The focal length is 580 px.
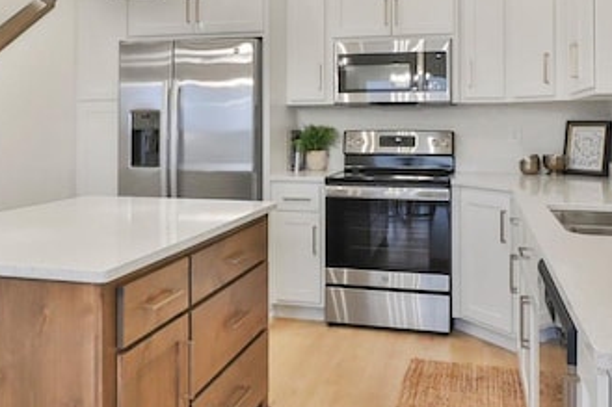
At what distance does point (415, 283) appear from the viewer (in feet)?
11.4

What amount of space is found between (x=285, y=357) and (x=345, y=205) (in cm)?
94

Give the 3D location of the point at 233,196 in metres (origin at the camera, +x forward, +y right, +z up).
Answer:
(3.71, -0.45, 0.06)

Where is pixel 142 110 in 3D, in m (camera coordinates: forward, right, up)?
(3.84, -1.08, 0.62)

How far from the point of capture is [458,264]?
3.40 meters

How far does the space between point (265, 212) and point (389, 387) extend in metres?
1.13

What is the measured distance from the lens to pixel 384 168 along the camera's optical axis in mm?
4022

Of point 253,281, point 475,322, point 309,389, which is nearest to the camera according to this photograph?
point 253,281

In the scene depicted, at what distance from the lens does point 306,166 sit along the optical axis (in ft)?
13.2

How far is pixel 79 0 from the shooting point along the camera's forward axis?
13.0 feet

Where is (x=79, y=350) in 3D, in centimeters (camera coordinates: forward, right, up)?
(142, -53, -34)

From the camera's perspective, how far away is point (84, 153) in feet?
13.4

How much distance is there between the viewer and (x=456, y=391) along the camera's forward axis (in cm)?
276

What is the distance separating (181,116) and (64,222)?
1854 mm

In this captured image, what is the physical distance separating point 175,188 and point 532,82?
233cm

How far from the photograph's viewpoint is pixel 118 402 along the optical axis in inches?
58.1

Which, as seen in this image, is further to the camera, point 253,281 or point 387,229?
point 387,229

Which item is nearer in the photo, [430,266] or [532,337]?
[532,337]

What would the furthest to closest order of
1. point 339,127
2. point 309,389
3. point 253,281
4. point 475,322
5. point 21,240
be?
1. point 339,127
2. point 475,322
3. point 309,389
4. point 253,281
5. point 21,240

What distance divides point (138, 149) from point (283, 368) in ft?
5.79

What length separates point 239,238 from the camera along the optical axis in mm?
2142

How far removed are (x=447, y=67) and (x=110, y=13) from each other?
2.29m

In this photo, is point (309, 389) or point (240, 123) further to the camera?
point (240, 123)
